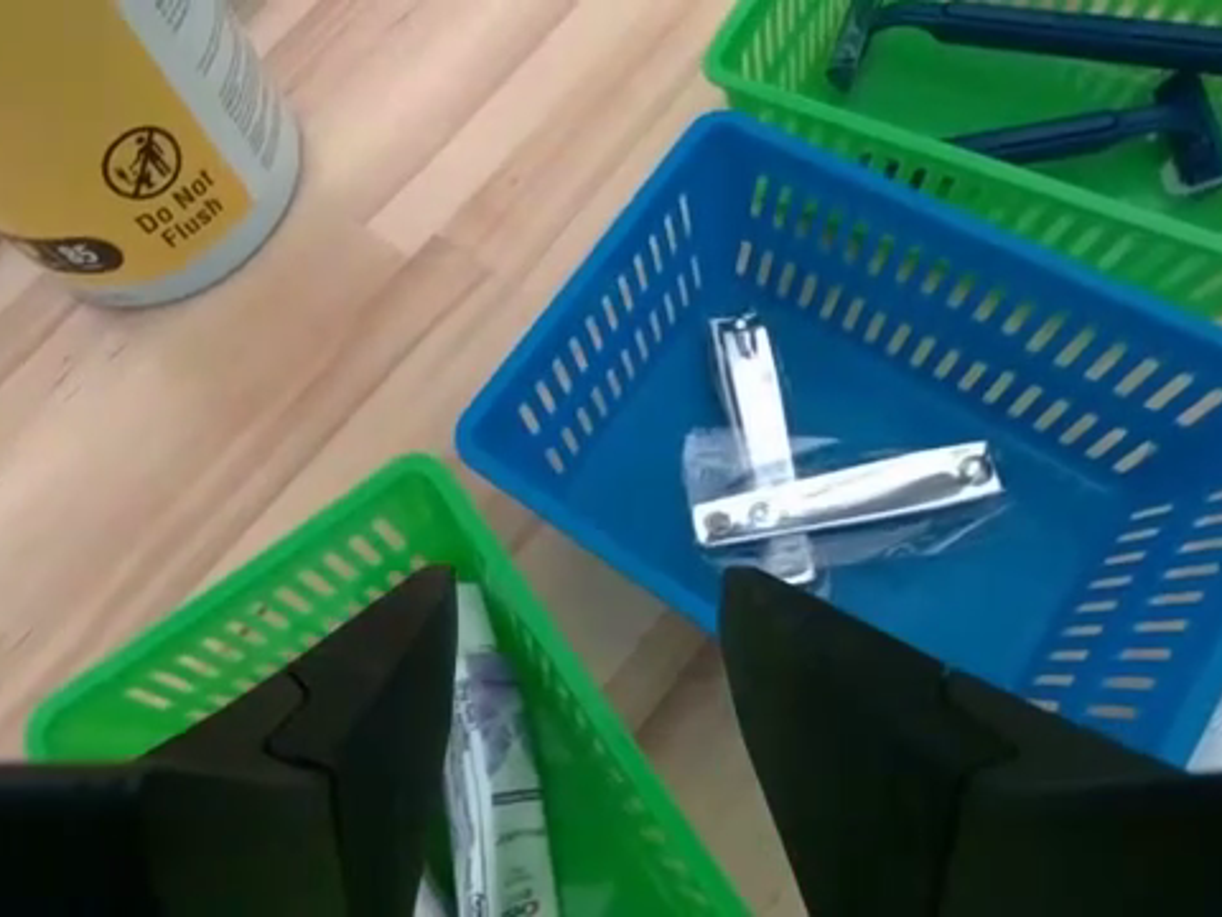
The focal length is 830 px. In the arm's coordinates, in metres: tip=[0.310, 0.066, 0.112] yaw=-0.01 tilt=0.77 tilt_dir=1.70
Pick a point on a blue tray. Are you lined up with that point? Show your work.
Blue tray: pixel (955, 340)
Where the gripper would land if lowered straight down: (610, 685)
Offset right in the picture: about 0.091 m
Offset up in the picture: about 0.088 m
Picture right, in the arm's axes = (cos(yaw), sin(yaw)) = (cos(-0.01), sin(-0.01)) = (1.000, -0.010)
Picture up, in the arm's axes = (-sin(yaw), cos(yaw)) = (0.010, 1.000)
Move = offset right * picture right + offset up * picture up = 0.091 * (1.000, -0.010) + 0.088 * (0.010, 1.000) = (0.092, 0.087) m
Target = tip + move = (0.310, 0.066) + (0.092, 0.087) = (0.402, 0.153) m
Distance to move = sqrt(0.092^2 + 0.087^2) = 0.127 m
Lined up (within 0.02 m)? 0.127 >= 0.02, so no
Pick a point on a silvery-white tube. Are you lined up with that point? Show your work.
Silvery-white tube: pixel (492, 778)
Where the gripper would land if lowered straight down: (610, 685)
Offset right in the picture: about -0.029 m
Offset up in the picture: about -0.016 m
Picture right, in the arm's axes = (cos(yaw), sin(yaw)) = (cos(-0.01), sin(-0.01)) = (1.000, -0.010)
Picture up, in the arm's axes = (-sin(yaw), cos(yaw)) = (0.010, 1.000)
Move = offset right * picture right + offset up * picture up = -0.029 * (1.000, -0.010) + (-0.016) * (0.010, 1.000) = (-0.029, -0.016) m
Target = tip + move = (0.310, 0.066) + (-0.029, -0.016) = (0.281, 0.050) m
Distance to move = sqrt((-0.029)^2 + (-0.016)^2) = 0.033 m
Lined up (within 0.02 m)? 0.033 >= 0.02, so no
